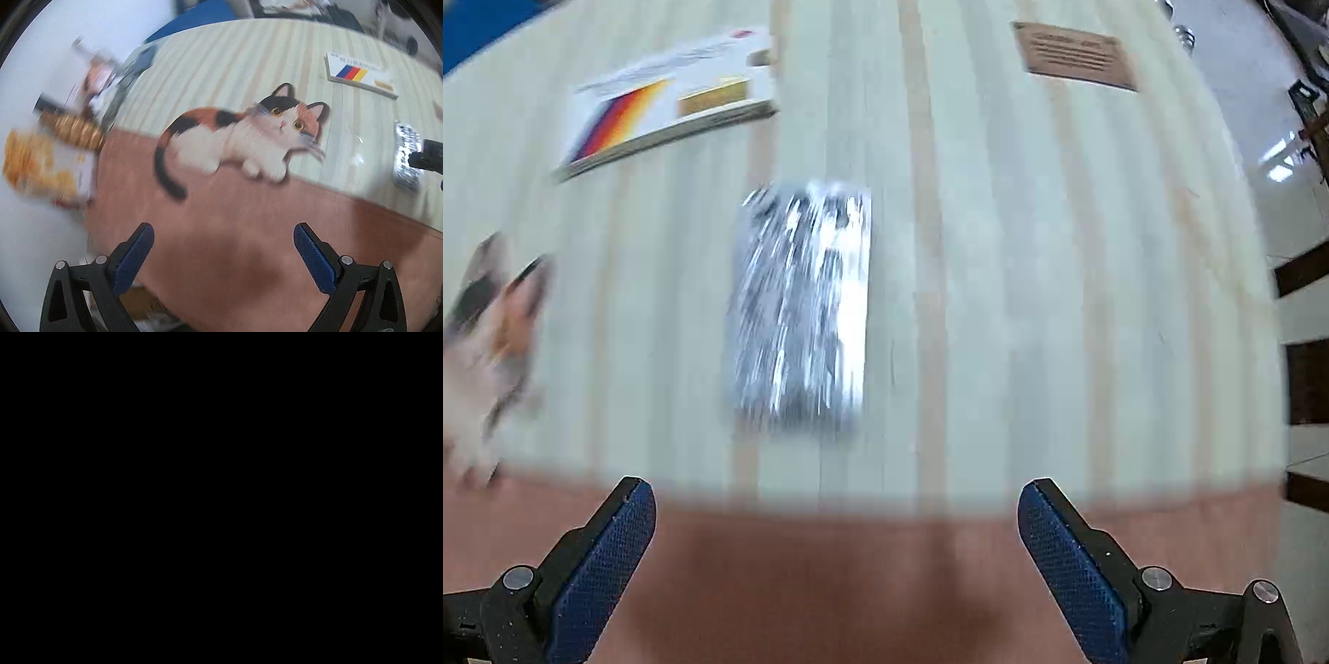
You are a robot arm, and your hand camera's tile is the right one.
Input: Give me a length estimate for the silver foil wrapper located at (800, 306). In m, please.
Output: 0.125m
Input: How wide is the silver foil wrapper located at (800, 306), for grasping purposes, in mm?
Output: 69mm
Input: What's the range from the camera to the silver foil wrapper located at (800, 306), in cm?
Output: 21.3cm
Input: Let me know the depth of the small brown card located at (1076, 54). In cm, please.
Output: 20.8cm
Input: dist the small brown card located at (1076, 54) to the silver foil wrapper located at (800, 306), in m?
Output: 0.239m
